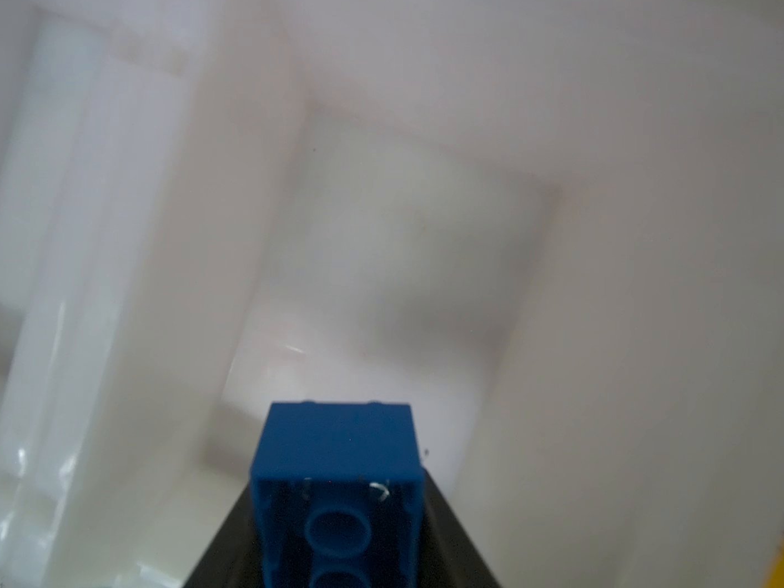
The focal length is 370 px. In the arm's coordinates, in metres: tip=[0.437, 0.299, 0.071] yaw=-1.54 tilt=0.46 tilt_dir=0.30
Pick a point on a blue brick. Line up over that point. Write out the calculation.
Blue brick: at (336, 452)
Where the gripper would land: (335, 486)
Gap right in the picture ≈ 0.003 m
Gap up in the picture ≈ 0.018 m
Picture right, in the arm's axes = (cos(yaw), sin(yaw)) = (cos(-1.54), sin(-1.54)) = (0.031, -1.000)
Picture up, in the arm's axes = (-sin(yaw), cos(yaw)) = (1.000, 0.031)
Move = gap right × picture right + gap up × picture up = 0.003 × (0.031, -1.000) + 0.018 × (1.000, 0.031) = (0.018, -0.002) m
Target = tip + move = (0.437, 0.299) + (0.018, -0.002) = (0.455, 0.297) m
Distance to move = √(0.018² + (-0.002)²) = 0.018 m
Lined up already (within 0.02 m)? 0.018 < 0.02, so yes
